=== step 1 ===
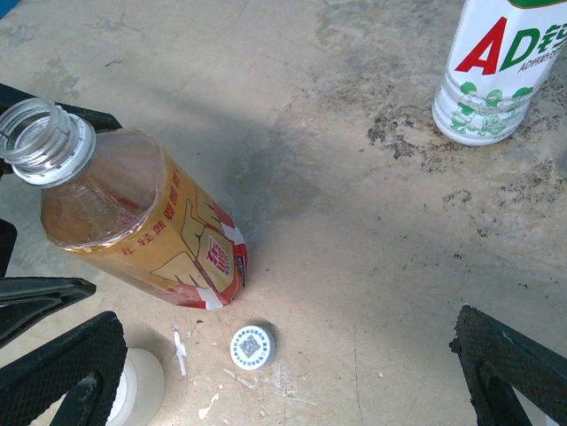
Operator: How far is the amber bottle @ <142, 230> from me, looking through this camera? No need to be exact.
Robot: It's roughly 152 mm from the lens.
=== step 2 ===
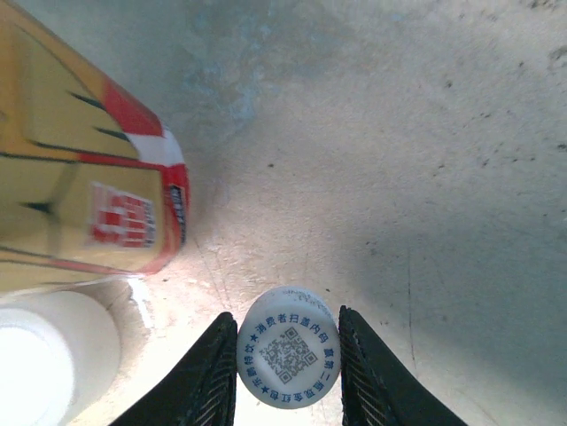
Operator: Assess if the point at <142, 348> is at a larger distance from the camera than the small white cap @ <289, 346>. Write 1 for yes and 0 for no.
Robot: 1
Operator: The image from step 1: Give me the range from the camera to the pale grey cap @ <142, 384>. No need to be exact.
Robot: Somewhere near 236 mm.
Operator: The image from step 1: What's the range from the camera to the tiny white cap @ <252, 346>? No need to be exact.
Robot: I'd say 239 mm.
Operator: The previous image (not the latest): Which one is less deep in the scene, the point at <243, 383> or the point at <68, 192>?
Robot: That would be the point at <68, 192>.
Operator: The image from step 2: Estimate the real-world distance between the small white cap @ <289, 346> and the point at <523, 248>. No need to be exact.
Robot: Roughly 134 mm in a straight line.
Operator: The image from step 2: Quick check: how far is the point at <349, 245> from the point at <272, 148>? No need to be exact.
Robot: Approximately 60 mm.
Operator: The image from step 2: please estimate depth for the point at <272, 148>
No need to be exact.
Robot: The camera is 170 mm from the point at <272, 148>.
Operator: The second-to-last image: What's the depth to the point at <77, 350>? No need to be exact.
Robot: The point at <77, 350> sits about 76 mm away.
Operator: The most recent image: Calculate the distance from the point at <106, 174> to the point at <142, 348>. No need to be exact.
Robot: Estimated: 109 mm.
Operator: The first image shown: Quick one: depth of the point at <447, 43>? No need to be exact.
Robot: 331 mm from the camera.
